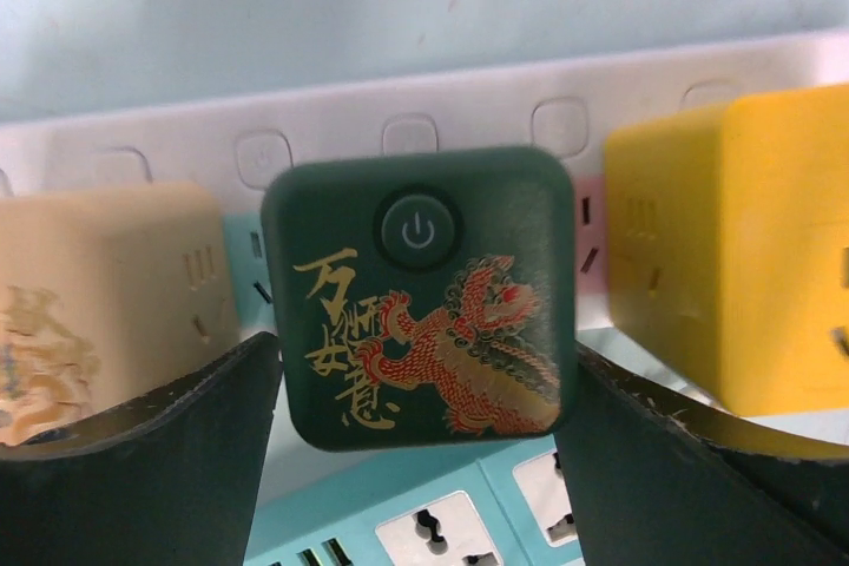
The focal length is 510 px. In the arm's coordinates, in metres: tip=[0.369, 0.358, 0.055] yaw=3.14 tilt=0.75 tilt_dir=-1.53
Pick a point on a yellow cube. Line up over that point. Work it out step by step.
Yellow cube: pixel (755, 182)
Where the gripper would land: (409, 343)
Gap right in the image: about 0.062 m
Gap up in the image: about 0.042 m
Image right, in the arm's axes = (cos(yaw), sin(yaw)) = (cos(3.14), sin(3.14)) = (-1.000, 0.002)
Image up, in the arm's axes = (-sin(yaw), cos(yaw)) = (-0.002, -1.000)
Move = gap right * image right + gap up * image up = 0.062 * (-1.000, 0.002) + 0.042 * (-0.002, -1.000) = (-0.062, -0.042) m
Goal = tip + move = (0.369, 0.358) + (-0.062, -0.042) = (0.307, 0.316) m
Length of the move = sqrt((-0.062)^2 + (-0.042)^2) = 0.075 m
Already lined up (within 0.02 m)? 0.075 >= 0.02, so no
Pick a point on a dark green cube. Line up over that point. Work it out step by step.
Dark green cube: pixel (419, 242)
Where the gripper would land: (409, 343)
Gap right in the image: about 0.004 m
Gap up in the image: about 0.032 m
Image right, in the arm's axes = (cos(yaw), sin(yaw)) = (cos(3.14), sin(3.14)) = (-1.000, 0.002)
Image up, in the arm's axes = (-sin(yaw), cos(yaw)) = (-0.002, -1.000)
Move = gap right * image right + gap up * image up = 0.004 * (-1.000, 0.002) + 0.032 * (-0.002, -1.000) = (-0.004, -0.032) m
Goal = tip + move = (0.369, 0.358) + (-0.004, -0.032) = (0.365, 0.326) m
Length of the move = sqrt((-0.004)^2 + (-0.032)^2) = 0.032 m
Already lined up (within 0.02 m)? 0.032 >= 0.02, so no
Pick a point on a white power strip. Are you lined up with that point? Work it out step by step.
White power strip: pixel (221, 144)
Where the gripper would land: (409, 343)
Gap right in the image: about -0.054 m
Gap up in the image: about 0.058 m
Image right, in the arm's axes = (cos(yaw), sin(yaw)) = (cos(3.14), sin(3.14)) = (-1.000, 0.002)
Image up, in the arm's axes = (-sin(yaw), cos(yaw)) = (-0.002, -1.000)
Move = gap right * image right + gap up * image up = -0.054 * (-1.000, 0.002) + 0.058 * (-0.002, -1.000) = (0.054, -0.058) m
Goal = tip + move = (0.369, 0.358) + (0.054, -0.058) = (0.423, 0.300) m
Length of the move = sqrt(0.054^2 + (-0.058)^2) = 0.079 m
Lined up (within 0.02 m)? 0.079 >= 0.02, so no
